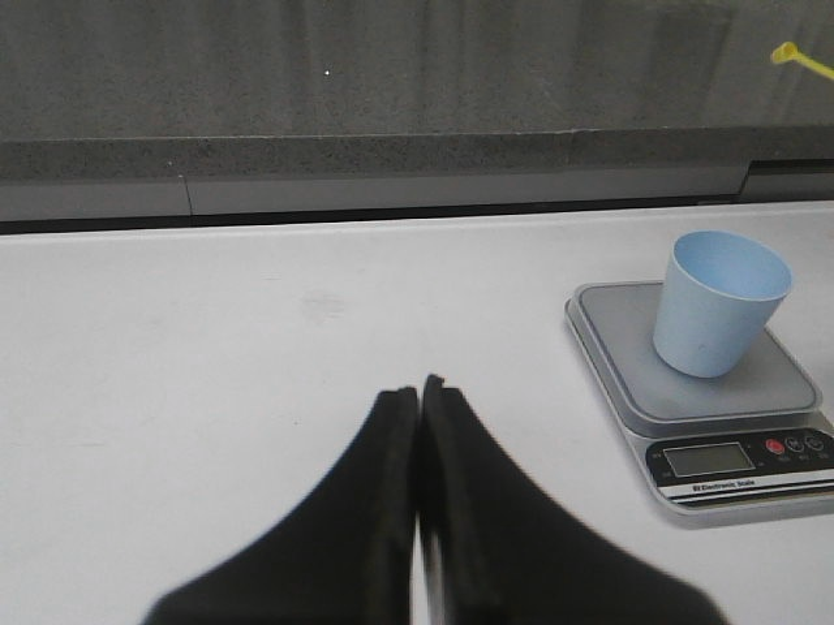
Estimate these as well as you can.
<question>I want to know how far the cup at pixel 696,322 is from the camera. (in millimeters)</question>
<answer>418 mm</answer>
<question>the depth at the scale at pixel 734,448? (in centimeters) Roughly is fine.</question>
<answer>42 cm</answer>
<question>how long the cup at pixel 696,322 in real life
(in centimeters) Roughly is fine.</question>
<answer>10 cm</answer>
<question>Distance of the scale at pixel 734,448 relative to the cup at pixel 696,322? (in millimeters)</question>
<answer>88 mm</answer>
